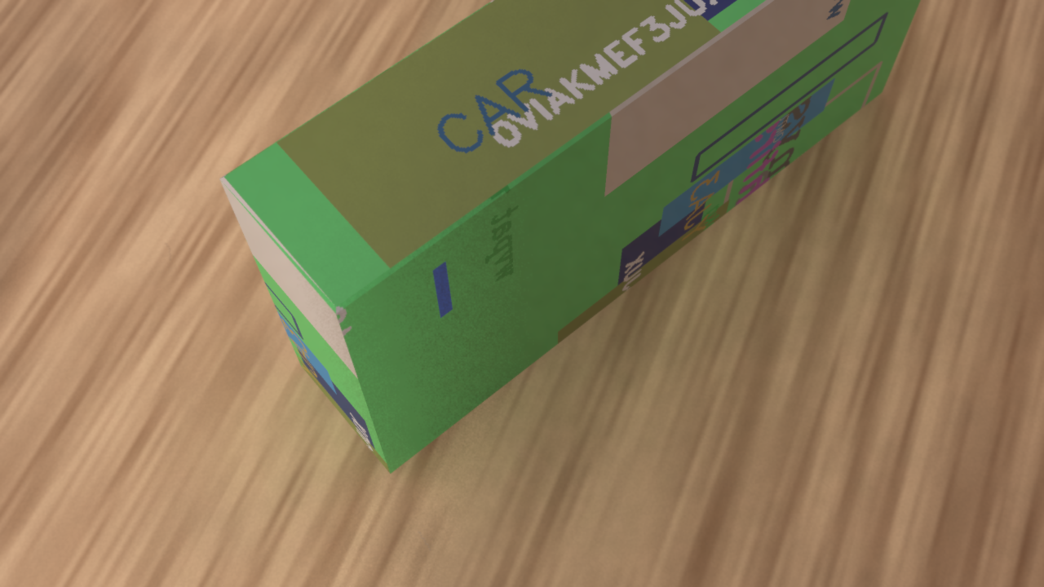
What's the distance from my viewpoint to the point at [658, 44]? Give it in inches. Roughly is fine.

10 inches.

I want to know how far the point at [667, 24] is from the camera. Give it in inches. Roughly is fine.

10 inches.

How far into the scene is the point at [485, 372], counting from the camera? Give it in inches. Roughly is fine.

12 inches.

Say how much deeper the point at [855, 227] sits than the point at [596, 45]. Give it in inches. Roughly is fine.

4 inches.

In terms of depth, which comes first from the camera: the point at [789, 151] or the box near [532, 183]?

The box near [532, 183].

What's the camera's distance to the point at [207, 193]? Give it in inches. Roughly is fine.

14 inches.

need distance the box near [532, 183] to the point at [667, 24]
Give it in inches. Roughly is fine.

2 inches.

